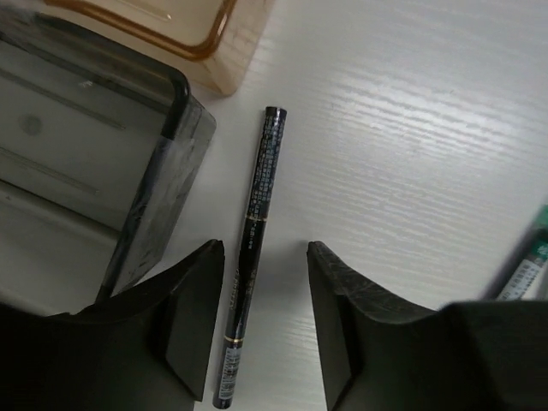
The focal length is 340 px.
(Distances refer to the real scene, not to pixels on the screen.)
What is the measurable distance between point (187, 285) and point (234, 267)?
0.058m

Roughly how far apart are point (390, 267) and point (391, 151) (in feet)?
0.176

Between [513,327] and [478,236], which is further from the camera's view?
[478,236]

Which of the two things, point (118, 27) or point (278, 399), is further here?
point (278, 399)

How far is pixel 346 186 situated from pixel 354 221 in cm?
1.7

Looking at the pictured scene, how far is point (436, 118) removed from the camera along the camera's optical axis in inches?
5.82

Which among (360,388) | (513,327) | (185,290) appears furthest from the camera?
(185,290)

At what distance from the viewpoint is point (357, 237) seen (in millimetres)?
154

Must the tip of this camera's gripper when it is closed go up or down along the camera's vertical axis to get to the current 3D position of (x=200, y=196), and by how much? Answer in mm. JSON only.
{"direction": "up", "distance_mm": 23}

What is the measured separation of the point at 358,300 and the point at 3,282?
0.552 ft

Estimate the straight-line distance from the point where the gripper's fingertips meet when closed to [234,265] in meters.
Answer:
0.018

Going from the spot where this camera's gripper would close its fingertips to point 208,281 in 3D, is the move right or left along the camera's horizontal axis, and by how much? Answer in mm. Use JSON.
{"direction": "left", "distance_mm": 20}

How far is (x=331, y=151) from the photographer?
0.150 meters

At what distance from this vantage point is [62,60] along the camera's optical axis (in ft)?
0.473

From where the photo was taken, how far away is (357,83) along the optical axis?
0.479 feet

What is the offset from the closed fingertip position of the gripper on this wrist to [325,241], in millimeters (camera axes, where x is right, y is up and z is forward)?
(29, 2, 5)

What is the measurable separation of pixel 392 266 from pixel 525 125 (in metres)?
0.086

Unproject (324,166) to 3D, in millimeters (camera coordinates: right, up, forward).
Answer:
(21, 20, 150)

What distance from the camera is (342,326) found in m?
0.073

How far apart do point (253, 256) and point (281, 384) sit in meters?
0.067

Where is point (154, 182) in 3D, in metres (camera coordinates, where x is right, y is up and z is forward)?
(-0.032, 0.007, 0.088)

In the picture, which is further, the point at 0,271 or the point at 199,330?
the point at 0,271

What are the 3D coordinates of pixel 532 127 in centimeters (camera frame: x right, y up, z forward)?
(11.4, 3.7, 14.8)

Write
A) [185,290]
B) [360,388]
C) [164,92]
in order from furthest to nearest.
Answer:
1. [164,92]
2. [185,290]
3. [360,388]

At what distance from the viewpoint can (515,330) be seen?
1.27 inches

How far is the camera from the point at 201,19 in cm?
14.2

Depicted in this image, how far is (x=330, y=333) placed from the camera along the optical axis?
0.091 m
